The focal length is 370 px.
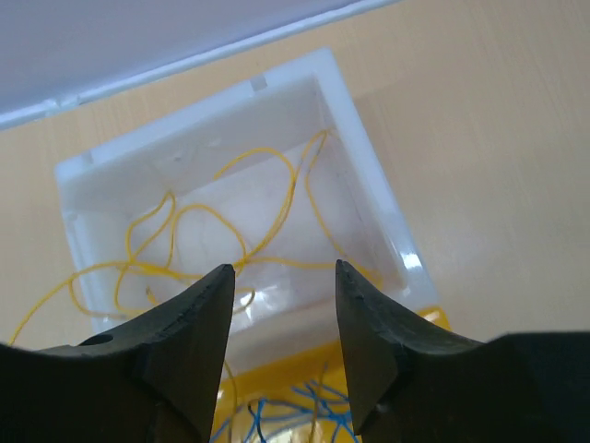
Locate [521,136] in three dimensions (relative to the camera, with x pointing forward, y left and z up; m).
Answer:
(0.225, -0.140, 0.055)

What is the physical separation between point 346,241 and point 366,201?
0.072 metres

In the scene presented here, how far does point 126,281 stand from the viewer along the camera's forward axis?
0.713 ft

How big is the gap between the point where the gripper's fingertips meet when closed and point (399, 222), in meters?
0.052

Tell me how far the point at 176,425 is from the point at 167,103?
229 mm

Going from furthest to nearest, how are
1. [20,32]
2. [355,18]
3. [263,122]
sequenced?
[355,18] > [20,32] > [263,122]

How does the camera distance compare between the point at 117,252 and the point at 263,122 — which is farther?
the point at 117,252

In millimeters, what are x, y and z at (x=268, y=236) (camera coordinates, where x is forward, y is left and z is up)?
(234, 18, -8)

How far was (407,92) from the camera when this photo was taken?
0.237 meters

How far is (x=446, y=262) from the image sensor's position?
0.222 m

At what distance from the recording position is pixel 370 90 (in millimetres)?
240

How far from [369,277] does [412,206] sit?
0.171ft

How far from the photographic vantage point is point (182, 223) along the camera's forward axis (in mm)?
242

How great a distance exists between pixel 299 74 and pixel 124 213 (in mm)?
145

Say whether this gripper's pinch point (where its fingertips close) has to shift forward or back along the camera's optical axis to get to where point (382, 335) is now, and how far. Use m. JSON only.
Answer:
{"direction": "back", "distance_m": 0.074}

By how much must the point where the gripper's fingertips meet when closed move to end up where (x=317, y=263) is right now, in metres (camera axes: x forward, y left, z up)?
(0.080, -0.018, -0.005)

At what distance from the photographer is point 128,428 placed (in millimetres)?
62

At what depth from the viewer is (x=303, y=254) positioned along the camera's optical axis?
0.230 m

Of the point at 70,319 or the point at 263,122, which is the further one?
the point at 70,319

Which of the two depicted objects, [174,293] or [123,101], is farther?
[123,101]

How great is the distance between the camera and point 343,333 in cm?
12.7

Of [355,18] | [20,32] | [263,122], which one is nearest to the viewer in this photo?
[263,122]

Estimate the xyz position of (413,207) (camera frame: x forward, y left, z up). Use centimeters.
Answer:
(22.8, -7.3, 1.1)

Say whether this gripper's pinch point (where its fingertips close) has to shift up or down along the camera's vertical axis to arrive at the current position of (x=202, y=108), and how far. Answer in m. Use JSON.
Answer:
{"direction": "up", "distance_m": 0.073}

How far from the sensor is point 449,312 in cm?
21.9

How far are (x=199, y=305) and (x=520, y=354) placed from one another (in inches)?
3.20

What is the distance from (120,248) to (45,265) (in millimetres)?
75
